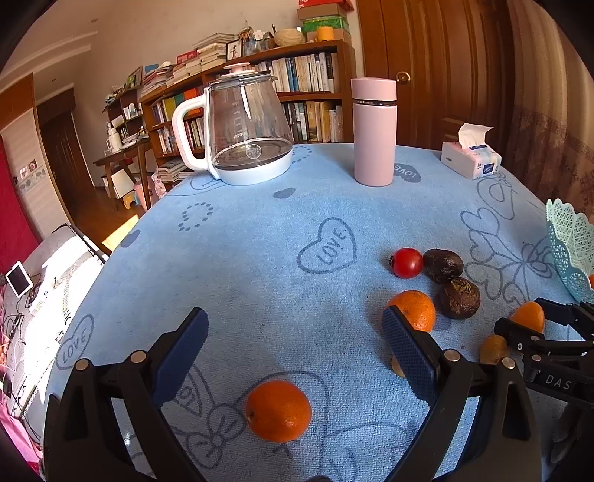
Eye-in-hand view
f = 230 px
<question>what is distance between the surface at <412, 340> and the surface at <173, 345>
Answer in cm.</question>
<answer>Straight line: 9.7 cm.</answer>
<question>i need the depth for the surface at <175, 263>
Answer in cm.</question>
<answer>It's 23.1 cm away.</answer>
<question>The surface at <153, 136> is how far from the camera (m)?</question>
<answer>Approximately 1.512 m.</answer>
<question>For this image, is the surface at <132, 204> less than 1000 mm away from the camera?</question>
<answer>no</answer>
